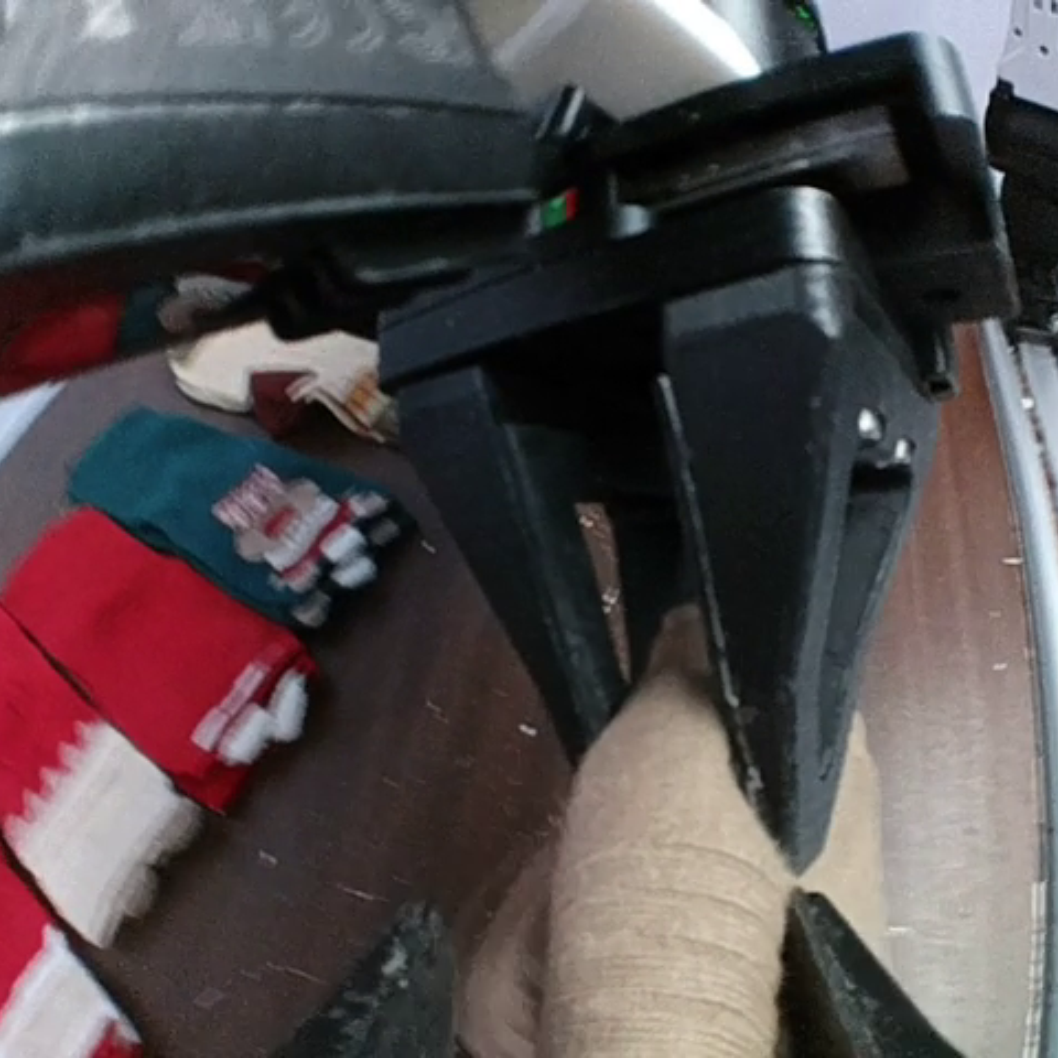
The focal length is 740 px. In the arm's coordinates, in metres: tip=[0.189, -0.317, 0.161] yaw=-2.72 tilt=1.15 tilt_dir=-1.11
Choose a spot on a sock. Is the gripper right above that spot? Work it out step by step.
Sock: at (184, 671)
Where the gripper would land: (611, 930)
Error right in the image ~ -0.210 m
Error up in the image ~ 0.130 m
Image right, in the arm's axes = (cos(yaw), sin(yaw)) = (cos(-2.72), sin(-2.72)) = (-0.912, -0.409)
Image up, in the arm's axes = (-sin(yaw), cos(yaw)) = (0.409, -0.912)
Move = error right * image right + error up * image up = -0.210 * (-0.912, -0.409) + 0.130 * (0.409, -0.912) = (0.245, -0.033) m
Goal = tip + move = (0.189, -0.317) + (0.245, -0.033) = (0.434, -0.350) m
Length of the move = sqrt(0.245**2 + (-0.033)**2) = 0.247 m
Lined up (within 0.02 m)? 0.247 >= 0.02, so no
